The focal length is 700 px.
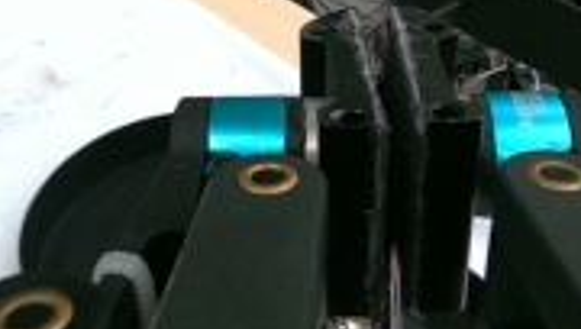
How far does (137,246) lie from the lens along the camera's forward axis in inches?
3.06

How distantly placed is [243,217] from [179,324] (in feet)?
0.05

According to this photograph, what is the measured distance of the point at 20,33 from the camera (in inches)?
20.39

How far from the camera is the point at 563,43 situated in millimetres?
194

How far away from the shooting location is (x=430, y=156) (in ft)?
0.28

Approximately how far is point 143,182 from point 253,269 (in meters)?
0.35

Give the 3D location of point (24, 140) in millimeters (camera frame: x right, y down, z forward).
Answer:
(-163, -16, 436)

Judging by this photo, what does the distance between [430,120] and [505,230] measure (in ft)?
0.05

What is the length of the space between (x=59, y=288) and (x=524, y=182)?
4.7 cm

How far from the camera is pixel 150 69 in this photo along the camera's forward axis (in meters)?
0.48

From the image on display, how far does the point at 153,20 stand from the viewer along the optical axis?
52.6 centimetres

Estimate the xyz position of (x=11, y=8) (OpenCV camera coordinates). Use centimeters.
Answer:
(-21.7, -12.2, 54.4)

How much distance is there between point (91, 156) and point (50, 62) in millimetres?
135

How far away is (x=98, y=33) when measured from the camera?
1.694ft

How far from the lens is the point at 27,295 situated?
0.205 feet

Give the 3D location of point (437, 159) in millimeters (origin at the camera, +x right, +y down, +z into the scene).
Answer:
(18, -1, 86)

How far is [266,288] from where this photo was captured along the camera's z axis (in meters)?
0.06
